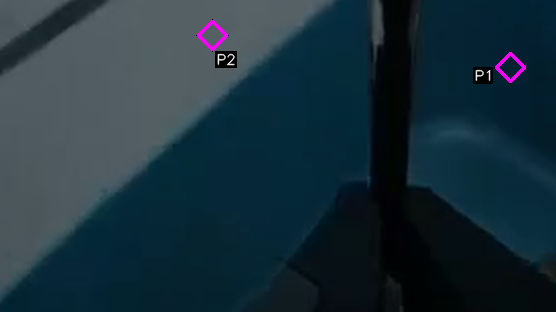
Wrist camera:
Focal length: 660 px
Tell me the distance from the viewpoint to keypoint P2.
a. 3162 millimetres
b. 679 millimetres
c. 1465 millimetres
c. 1465 millimetres

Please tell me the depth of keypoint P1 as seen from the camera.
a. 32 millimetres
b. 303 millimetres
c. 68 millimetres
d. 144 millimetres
b. 303 millimetres

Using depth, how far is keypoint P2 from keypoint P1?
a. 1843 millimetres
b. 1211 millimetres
b. 1211 millimetres

